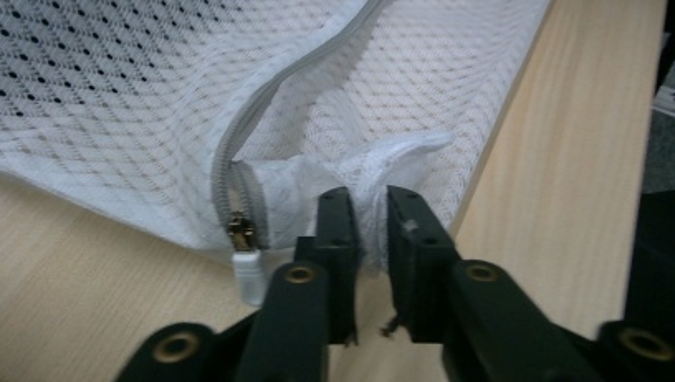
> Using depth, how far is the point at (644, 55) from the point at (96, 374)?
26.0 cm
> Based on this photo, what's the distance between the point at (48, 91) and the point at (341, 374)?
14.8 cm
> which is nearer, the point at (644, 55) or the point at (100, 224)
The point at (100, 224)
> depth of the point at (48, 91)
13.5 cm
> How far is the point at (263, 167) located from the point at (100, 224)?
7.8 cm
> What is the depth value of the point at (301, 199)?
10.1 cm
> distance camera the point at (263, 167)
10.1 cm
